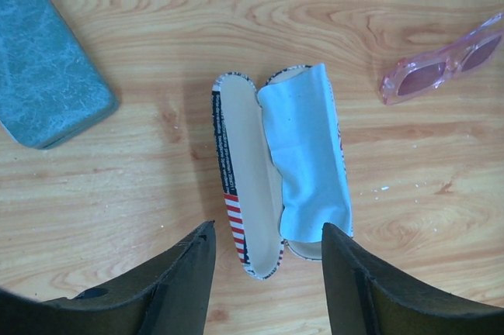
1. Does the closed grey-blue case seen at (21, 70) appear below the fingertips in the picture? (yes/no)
No
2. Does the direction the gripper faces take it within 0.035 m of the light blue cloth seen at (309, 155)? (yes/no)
No
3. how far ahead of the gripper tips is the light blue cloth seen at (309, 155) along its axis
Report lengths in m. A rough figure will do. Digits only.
0.11
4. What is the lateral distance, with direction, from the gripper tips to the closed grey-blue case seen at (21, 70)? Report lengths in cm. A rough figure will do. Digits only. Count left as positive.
+16
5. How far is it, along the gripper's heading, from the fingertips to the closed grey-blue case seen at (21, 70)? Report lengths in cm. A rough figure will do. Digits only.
11
